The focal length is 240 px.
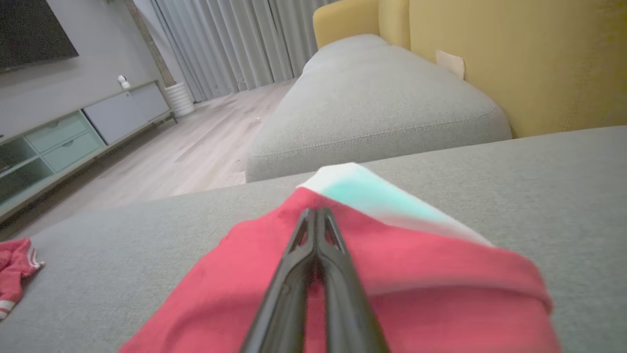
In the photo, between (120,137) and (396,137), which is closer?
(396,137)

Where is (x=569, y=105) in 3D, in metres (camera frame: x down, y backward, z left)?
(-0.142, -0.354, -0.395)

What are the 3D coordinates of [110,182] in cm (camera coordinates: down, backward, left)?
(-10.3, -168.5, 145.2)

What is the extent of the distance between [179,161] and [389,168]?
5.665 feet

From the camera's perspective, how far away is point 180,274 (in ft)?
0.68

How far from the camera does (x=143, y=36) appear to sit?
2.63 meters

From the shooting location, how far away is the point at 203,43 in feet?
10.64

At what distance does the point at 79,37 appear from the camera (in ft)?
6.99

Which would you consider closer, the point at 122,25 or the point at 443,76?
the point at 443,76

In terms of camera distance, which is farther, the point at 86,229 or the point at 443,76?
the point at 443,76

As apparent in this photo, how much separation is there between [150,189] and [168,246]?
4.570 feet

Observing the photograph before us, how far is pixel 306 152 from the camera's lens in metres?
0.50

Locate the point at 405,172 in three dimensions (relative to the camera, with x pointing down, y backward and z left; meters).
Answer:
(-0.026, -0.265, -0.100)

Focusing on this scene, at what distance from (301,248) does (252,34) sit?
3808 mm

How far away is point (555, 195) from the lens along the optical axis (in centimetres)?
18.3

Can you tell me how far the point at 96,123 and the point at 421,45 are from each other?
235.6 centimetres

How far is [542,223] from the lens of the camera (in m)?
0.16

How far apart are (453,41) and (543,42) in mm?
399

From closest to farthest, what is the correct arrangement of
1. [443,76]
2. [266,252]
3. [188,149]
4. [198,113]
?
[266,252] → [443,76] → [188,149] → [198,113]

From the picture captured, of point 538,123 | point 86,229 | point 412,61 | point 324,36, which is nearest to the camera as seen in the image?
point 86,229

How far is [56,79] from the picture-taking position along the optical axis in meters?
1.93

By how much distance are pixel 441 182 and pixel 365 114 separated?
0.31 meters

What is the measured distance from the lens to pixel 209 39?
321.6cm
